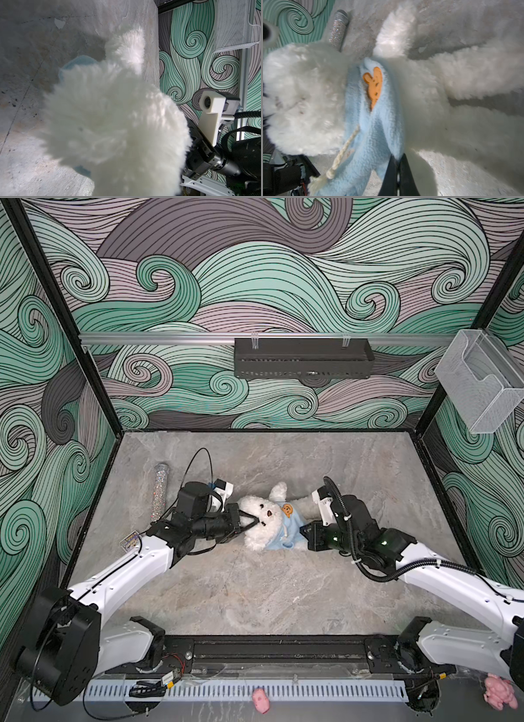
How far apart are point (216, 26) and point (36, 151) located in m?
0.764

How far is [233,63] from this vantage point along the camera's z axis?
1.808 feet

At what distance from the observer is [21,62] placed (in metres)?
0.160

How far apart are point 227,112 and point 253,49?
60.2 centimetres

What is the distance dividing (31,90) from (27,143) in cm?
7.1

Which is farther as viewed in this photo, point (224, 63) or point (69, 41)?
point (224, 63)

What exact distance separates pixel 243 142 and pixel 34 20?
0.398m

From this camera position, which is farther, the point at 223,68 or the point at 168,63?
the point at 168,63

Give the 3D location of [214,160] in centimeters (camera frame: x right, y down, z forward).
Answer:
(13.5, 9.3, 16.5)

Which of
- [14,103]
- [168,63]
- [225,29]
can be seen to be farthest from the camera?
[168,63]

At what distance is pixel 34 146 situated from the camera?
17.0 cm

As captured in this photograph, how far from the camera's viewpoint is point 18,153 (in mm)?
155

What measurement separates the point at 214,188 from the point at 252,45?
59.5 cm

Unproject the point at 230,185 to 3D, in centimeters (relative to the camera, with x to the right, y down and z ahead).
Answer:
(21.1, 17.2, 21.4)

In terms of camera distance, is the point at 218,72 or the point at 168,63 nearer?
the point at 218,72

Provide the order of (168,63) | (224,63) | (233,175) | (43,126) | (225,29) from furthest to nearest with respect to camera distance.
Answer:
1. (168,63)
2. (224,63)
3. (225,29)
4. (233,175)
5. (43,126)

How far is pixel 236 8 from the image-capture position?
0.490 meters

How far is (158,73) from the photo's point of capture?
2.137 feet

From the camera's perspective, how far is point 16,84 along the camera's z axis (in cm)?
15.5

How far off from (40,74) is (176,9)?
791 millimetres

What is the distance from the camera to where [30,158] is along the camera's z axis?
0.165m

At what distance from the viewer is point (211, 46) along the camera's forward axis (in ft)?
1.947

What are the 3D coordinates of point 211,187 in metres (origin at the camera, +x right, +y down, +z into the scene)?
(0.286, 0.295, 0.364)
